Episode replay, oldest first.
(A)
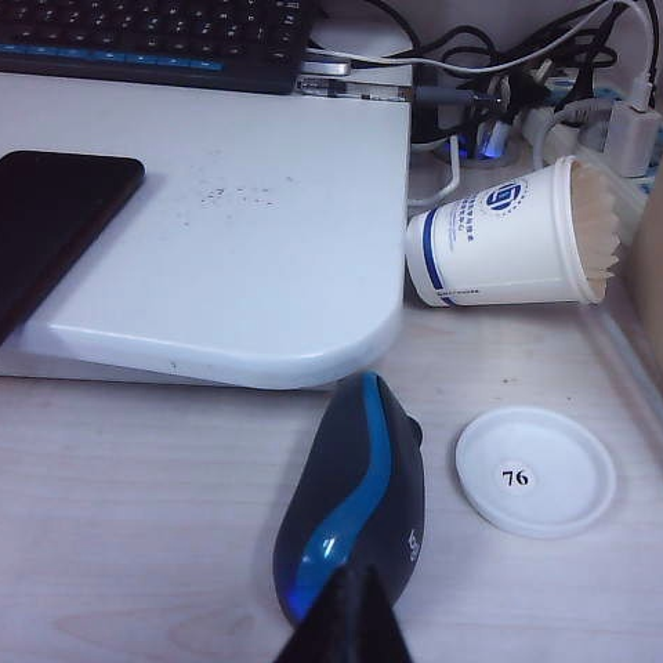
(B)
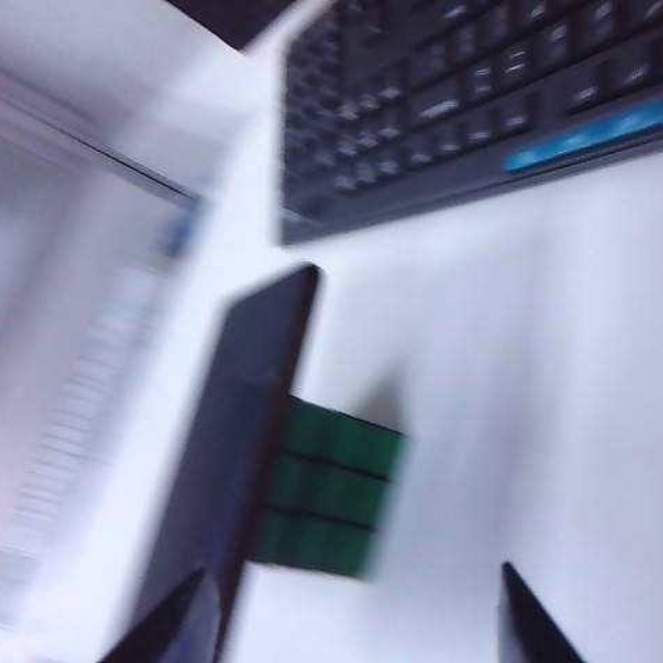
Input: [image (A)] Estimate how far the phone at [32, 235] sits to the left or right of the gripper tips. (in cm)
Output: left by 16.5 cm
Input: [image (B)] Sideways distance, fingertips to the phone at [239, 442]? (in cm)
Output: left by 5.5 cm
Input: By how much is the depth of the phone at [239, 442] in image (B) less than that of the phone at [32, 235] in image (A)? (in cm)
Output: 6.2 cm
